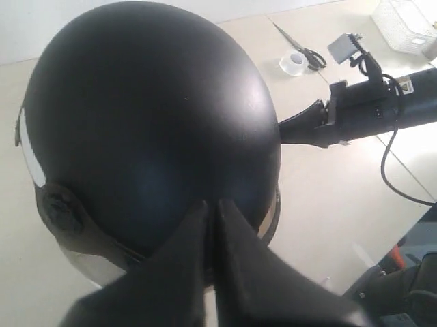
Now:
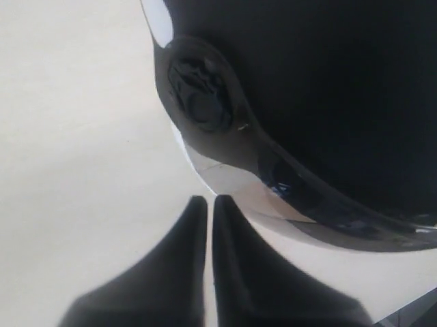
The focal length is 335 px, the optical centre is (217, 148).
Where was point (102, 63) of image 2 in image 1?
out of view
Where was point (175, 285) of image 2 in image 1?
on the gripper
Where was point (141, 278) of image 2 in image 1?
on the gripper
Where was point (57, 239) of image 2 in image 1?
out of view
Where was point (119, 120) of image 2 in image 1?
[10, 238]
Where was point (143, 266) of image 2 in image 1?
on the gripper
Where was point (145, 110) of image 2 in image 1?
[36, 225]
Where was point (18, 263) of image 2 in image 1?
out of view
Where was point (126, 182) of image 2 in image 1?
[19, 296]
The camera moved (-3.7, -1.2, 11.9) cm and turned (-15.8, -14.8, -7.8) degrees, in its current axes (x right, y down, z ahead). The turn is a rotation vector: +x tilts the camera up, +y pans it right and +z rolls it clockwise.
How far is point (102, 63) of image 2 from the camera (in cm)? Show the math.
In image 1: out of view, so can't triangulate
Estimated depth ≈ 47.6 cm
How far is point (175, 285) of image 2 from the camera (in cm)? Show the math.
In image 1: it moves with the camera, so can't triangulate
Estimated depth ≈ 6.3 cm
